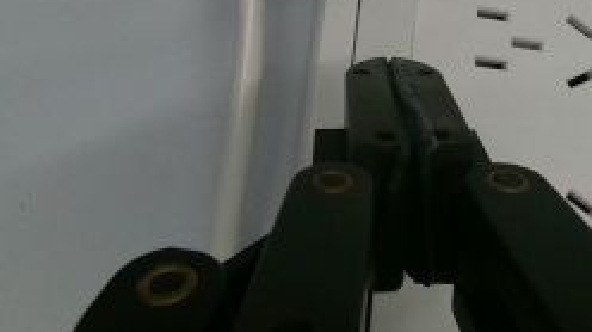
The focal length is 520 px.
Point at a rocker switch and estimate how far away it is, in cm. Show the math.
Pixel: (385, 8)
Opposite edges: (359, 11), (416, 17)
Size in pixels = sqrt((416 - 359)^2 + (17 - 11)^2) = 57 px
Real size ≈ 1.4 cm
Distance from the camera = focal length * real size / size in pixels = 520 * 1.4 / 57 = 12.8 cm
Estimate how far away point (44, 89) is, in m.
0.135
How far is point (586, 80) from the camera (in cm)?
12.8
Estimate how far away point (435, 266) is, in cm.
7.9
